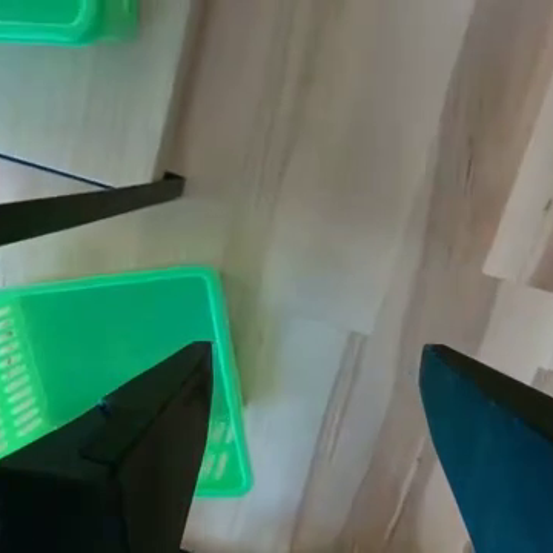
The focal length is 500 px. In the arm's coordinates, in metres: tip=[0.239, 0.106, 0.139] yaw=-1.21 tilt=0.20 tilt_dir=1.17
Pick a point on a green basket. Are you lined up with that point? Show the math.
Green basket: pixel (34, 347)
Where the gripper would land: (346, 256)
Error right in the picture ≈ -0.181 m
Error up in the picture ≈ -0.059 m
Picture right, in the arm's axes = (cos(yaw), sin(yaw)) = (cos(-1.21), sin(-1.21)) = (0.353, -0.936)
Picture up, in the arm's axes = (-sin(yaw), cos(yaw)) = (0.936, 0.353)
Move = error right × picture right + error up × picture up = -0.181 × (0.353, -0.936) + (-0.059) × (0.936, 0.353) = (-0.119, 0.149) m
Target = tip + move = (0.239, 0.106) + (-0.119, 0.149) = (0.120, 0.255) m
Length of the move = √((-0.119)² + 0.149²) = 0.191 m
Lined up (within 0.02 m)? 0.191 ≥ 0.02, so no
